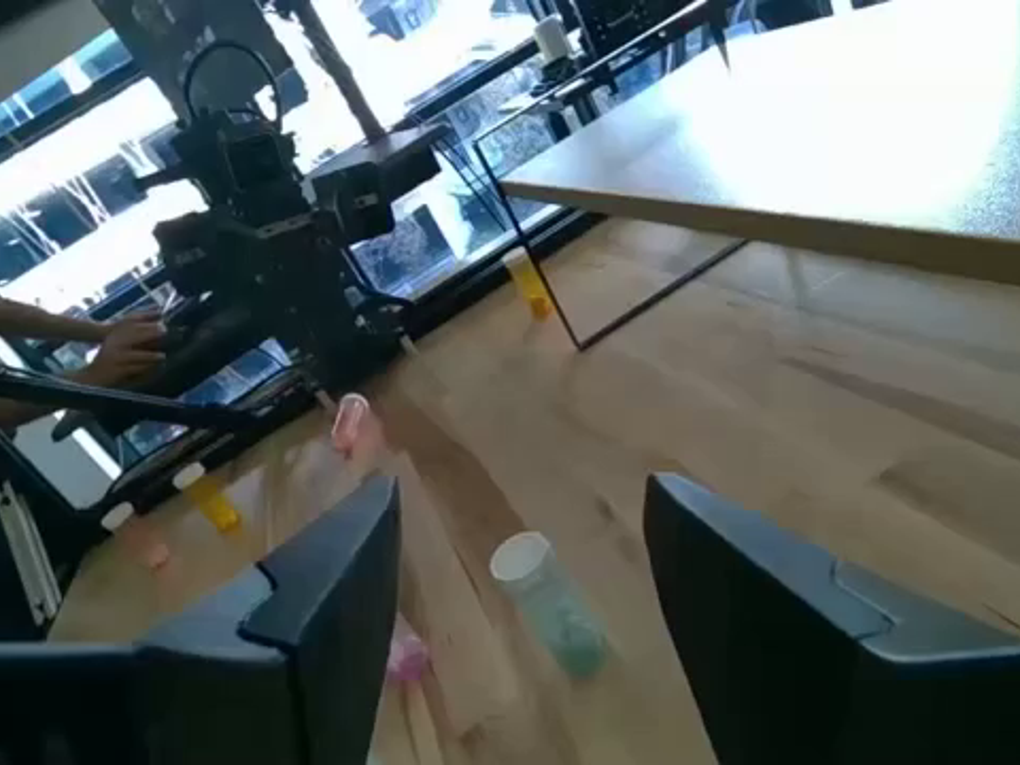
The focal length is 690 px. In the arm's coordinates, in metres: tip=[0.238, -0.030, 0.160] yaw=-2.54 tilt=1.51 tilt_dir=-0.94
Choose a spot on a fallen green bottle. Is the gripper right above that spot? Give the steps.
Fallen green bottle: at (549, 600)
Going straight down, the gripper lands: below the picture
Gap right in the picture ≈ -0.045 m
Gap up in the picture ≈ 0.131 m
Picture right, in the arm's axes = (cos(yaw), sin(yaw)) = (cos(-2.54), sin(-2.54)) = (-0.824, -0.566)
Picture up, in the arm's axes = (-sin(yaw), cos(yaw)) = (0.566, -0.824)
Move = gap right × picture right + gap up × picture up = -0.045 × (-0.824, -0.566) + 0.131 × (0.566, -0.824) = (0.111, -0.082) m
Goal = tip + move = (0.238, -0.030) + (0.111, -0.082) = (0.349, -0.112) m
Length of the move = √(0.111² + (-0.082)²) = 0.138 m
Lined up (within 0.02 m)? 0.138 ≥ 0.02, so no
